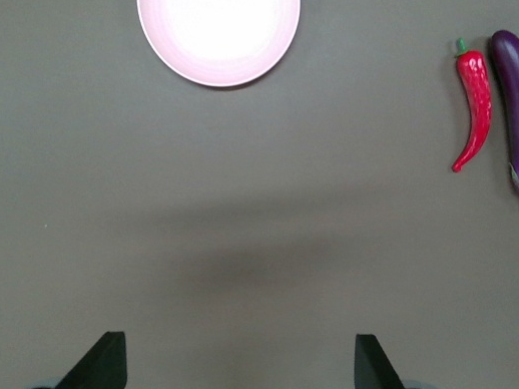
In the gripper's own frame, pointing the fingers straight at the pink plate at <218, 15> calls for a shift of 2.0 in to the left and 10.2 in up.
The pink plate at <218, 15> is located 17.2 in from the end effector's fingertips.
